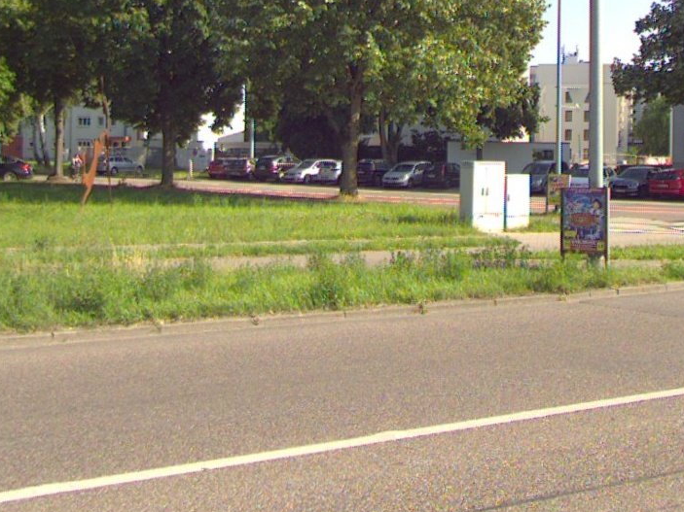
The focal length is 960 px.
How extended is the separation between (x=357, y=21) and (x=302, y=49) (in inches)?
249

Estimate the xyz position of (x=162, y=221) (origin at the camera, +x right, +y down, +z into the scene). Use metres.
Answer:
(-3.63, -0.68, 19.22)

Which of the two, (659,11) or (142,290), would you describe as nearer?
(142,290)

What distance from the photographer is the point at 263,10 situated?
96.4 ft

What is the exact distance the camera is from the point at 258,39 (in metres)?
29.0

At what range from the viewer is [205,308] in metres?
9.28

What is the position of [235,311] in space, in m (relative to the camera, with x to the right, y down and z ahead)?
(-1.03, 0.50, 9.30)

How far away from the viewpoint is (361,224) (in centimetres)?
2098

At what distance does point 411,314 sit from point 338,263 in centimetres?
301

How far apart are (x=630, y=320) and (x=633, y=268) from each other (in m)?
3.45

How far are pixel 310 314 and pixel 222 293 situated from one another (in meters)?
0.91

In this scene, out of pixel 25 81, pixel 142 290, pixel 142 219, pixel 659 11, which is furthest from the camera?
pixel 659 11

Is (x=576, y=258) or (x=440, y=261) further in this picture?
(x=576, y=258)

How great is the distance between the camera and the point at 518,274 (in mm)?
11799

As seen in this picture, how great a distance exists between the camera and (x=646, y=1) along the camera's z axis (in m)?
59.5

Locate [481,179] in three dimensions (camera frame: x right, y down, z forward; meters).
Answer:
(3.36, -1.80, 23.27)

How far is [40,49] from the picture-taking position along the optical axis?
1531 inches

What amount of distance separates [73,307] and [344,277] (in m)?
2.91

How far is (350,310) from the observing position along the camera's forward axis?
9.96m

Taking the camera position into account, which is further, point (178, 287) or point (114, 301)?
point (178, 287)

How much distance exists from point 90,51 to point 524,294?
97.2ft

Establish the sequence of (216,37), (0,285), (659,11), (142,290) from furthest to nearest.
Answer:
(659,11) → (216,37) → (142,290) → (0,285)

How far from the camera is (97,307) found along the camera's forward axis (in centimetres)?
887
